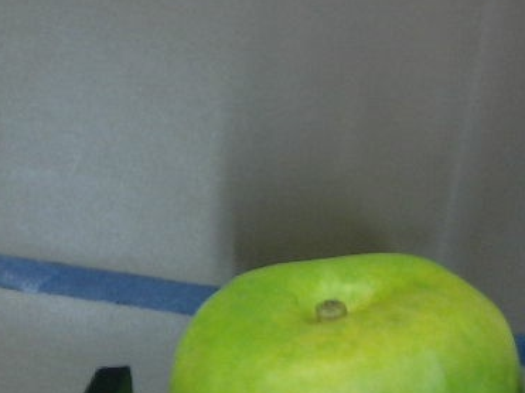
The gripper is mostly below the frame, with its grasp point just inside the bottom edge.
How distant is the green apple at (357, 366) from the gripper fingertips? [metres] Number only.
0.033
